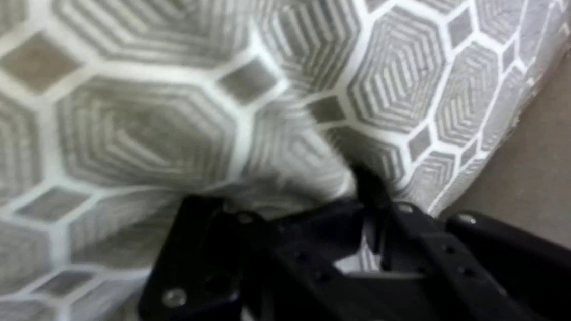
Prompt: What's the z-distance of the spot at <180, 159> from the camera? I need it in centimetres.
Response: 10.2 cm.

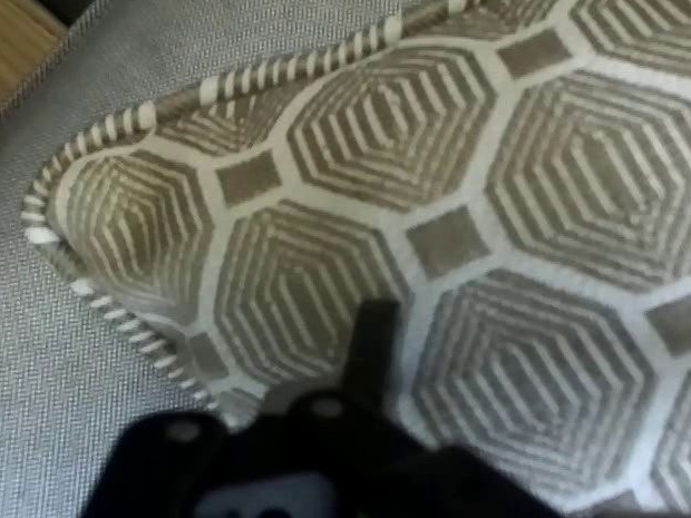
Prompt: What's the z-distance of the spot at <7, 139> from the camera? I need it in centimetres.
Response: 26.8 cm.

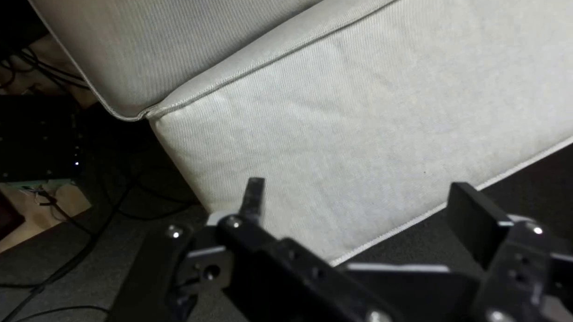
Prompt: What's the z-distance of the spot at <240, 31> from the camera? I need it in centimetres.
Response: 39.7 cm.

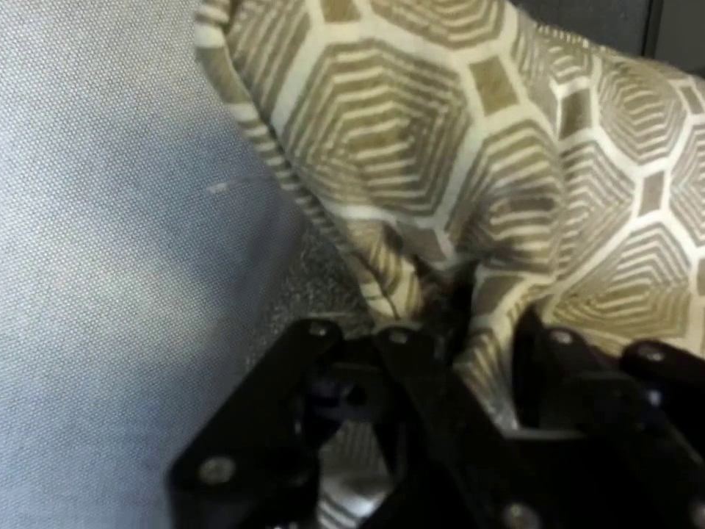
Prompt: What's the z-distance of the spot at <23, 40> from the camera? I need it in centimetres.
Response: 20.3 cm.

